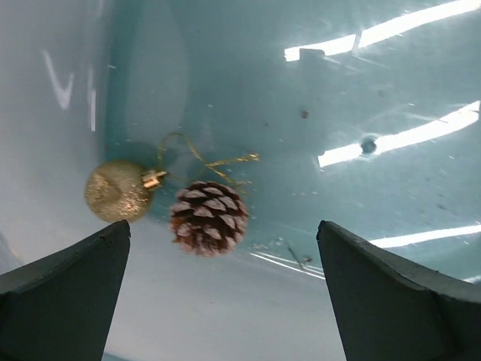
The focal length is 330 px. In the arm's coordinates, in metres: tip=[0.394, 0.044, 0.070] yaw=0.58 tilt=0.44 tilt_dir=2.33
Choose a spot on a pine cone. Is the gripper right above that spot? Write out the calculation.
Pine cone: pixel (209, 216)
Spot straight below the gripper: (230, 191)
Gap right in the picture ≈ -0.009 m
Gap up in the picture ≈ -0.007 m
Picture right, in the arm's axes = (cos(yaw), sin(yaw)) = (cos(0.58), sin(0.58)) = (0.836, 0.548)
Picture up, in the arm's axes = (-sin(yaw), cos(yaw)) = (-0.548, 0.836)
Move = gap right × picture right + gap up × picture up = -0.009 × (0.836, 0.548) + (-0.007) × (-0.548, 0.836) = (-0.004, -0.011) m
Target = tip + move = (0.394, 0.044) + (-0.004, -0.011) = (0.390, 0.033) m
Length of the move = √((-0.004)² + (-0.011)²) = 0.012 m
Lined up (within 0.02 m)? 0.012 < 0.02, so yes
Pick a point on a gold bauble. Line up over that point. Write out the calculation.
Gold bauble: pixel (119, 188)
Spot straight below the gripper: (230, 191)
Gap right in the picture ≈ -0.060 m
Gap up in the picture ≈ 0.003 m
Picture right, in the arm's axes = (cos(yaw), sin(yaw)) = (cos(0.58), sin(0.58)) = (0.836, 0.548)
Picture up, in the arm's axes = (-sin(yaw), cos(yaw)) = (-0.548, 0.836)
Move = gap right × picture right + gap up × picture up = -0.060 × (0.836, 0.548) + 0.003 × (-0.548, 0.836) = (-0.052, -0.030) m
Target = tip + move = (0.394, 0.044) + (-0.052, -0.030) = (0.342, 0.014) m
Length of the move = √((-0.052)² + (-0.030)²) = 0.060 m
Lined up already (within 0.02 m)? 0.060 ≥ 0.02, so no
